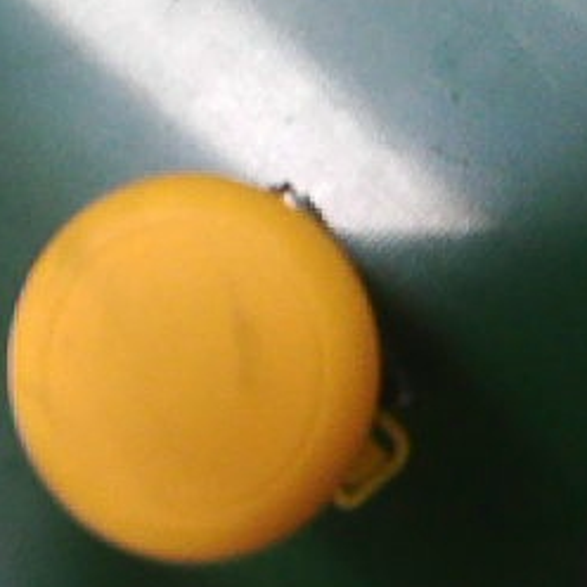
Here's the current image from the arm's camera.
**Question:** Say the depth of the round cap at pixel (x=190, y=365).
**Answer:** 12.7 centimetres

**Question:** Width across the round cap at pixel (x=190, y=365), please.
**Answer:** 4.3 centimetres

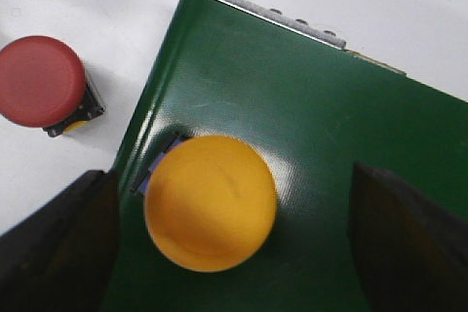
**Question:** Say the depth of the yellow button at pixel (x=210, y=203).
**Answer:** 13.0 centimetres

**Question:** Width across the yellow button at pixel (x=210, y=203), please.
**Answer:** 3.8 centimetres

